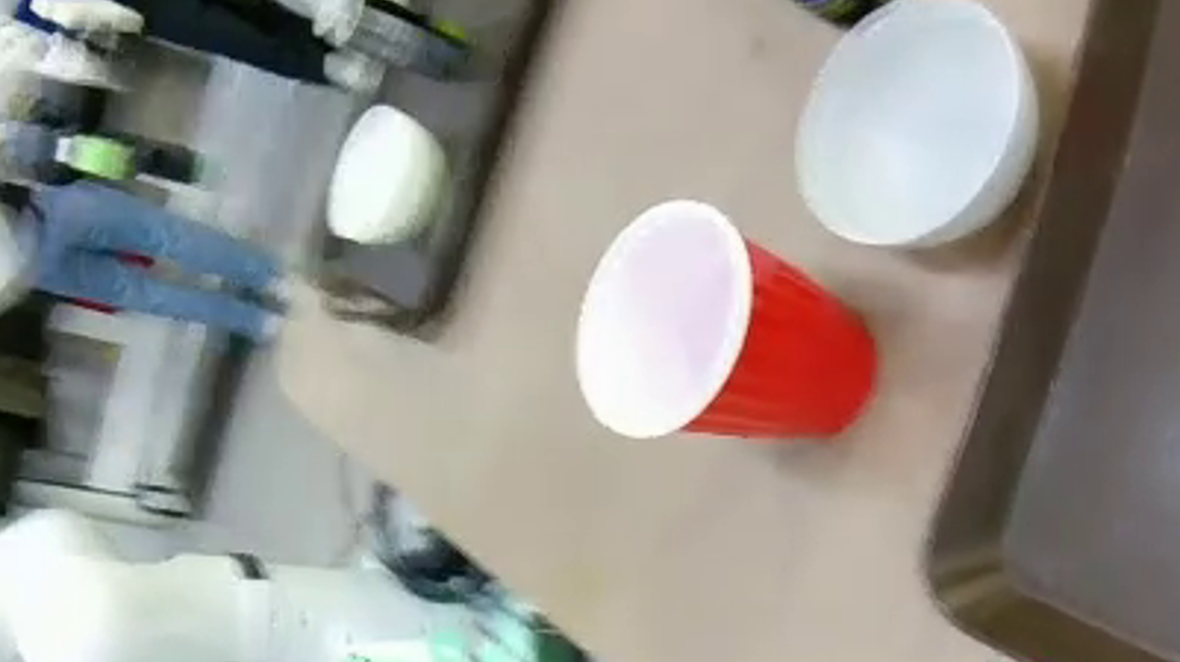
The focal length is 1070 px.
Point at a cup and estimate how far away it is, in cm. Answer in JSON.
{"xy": [684, 280], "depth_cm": 45.9}
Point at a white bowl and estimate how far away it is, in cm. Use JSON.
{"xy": [919, 130], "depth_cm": 48.2}
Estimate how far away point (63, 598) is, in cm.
78.4
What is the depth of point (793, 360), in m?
0.429
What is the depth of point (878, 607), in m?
0.453
